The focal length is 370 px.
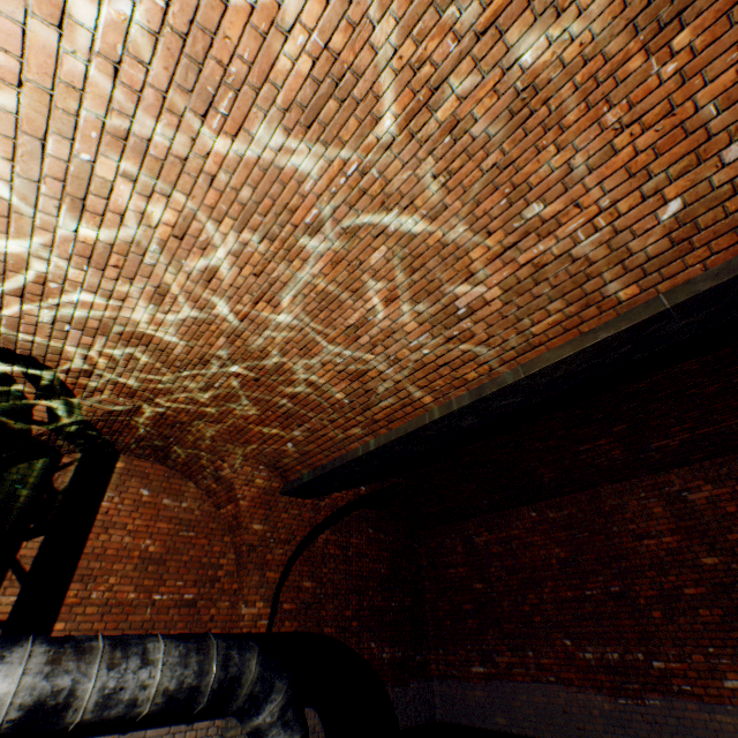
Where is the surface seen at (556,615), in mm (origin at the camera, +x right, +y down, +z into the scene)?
(3505, 4605, 6902)

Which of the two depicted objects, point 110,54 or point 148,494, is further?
point 148,494

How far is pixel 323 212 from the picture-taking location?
8.86 ft

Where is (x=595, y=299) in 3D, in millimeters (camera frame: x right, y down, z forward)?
(1895, -583, 3086)

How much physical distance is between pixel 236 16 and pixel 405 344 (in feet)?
8.70

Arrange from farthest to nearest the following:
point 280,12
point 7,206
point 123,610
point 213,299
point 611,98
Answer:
point 123,610 > point 213,299 > point 7,206 > point 611,98 > point 280,12

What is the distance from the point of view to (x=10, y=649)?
113 inches

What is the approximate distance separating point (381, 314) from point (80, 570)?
567 cm

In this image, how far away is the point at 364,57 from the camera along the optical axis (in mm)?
1962

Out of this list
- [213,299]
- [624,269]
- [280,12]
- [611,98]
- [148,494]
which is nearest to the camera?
[280,12]

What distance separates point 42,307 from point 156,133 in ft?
6.73

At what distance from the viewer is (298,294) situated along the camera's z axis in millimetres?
3348

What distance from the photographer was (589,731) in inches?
235

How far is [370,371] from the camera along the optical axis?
414 cm

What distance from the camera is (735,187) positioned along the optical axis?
2377 mm

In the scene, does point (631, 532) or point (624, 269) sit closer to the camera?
point (624, 269)

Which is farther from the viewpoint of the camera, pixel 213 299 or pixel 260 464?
pixel 260 464

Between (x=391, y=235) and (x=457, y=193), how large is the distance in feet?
1.84

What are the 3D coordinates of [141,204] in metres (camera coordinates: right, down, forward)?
(-1.55, -1.12, 2.52)

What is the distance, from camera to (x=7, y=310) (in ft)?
10.3

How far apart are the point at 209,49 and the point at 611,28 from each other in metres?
2.05

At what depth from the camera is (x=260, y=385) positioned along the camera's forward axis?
14.9 ft

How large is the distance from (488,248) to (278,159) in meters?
1.66
